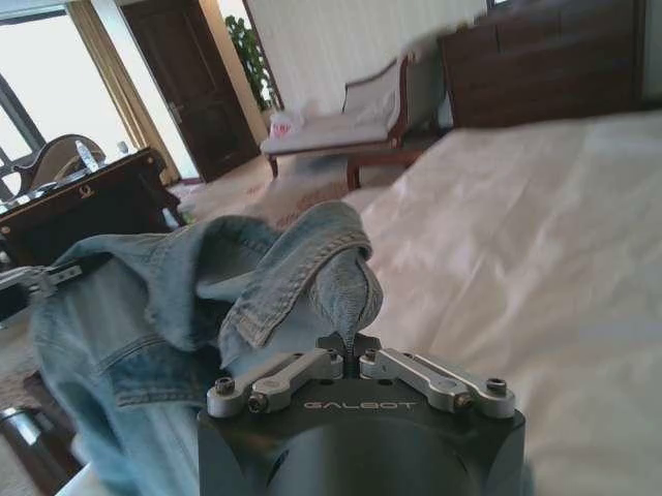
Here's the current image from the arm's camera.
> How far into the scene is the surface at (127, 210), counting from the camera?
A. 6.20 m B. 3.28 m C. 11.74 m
B
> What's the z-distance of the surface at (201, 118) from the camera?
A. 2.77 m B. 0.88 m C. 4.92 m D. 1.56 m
C
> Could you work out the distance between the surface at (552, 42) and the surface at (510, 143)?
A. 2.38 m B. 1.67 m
B
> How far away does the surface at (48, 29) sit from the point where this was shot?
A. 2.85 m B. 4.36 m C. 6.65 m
B
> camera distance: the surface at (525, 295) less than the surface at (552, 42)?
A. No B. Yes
B
